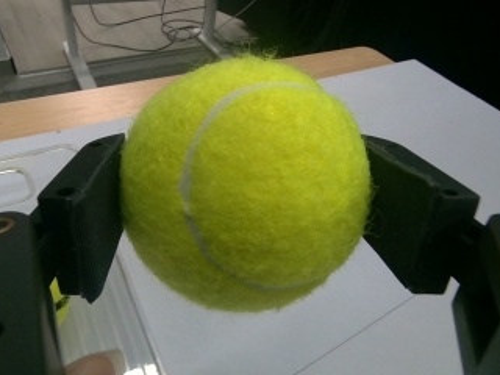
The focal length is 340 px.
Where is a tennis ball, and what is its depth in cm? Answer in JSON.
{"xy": [246, 191], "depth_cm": 7.8}
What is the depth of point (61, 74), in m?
1.666
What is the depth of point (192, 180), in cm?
8.2
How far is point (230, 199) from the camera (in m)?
0.079
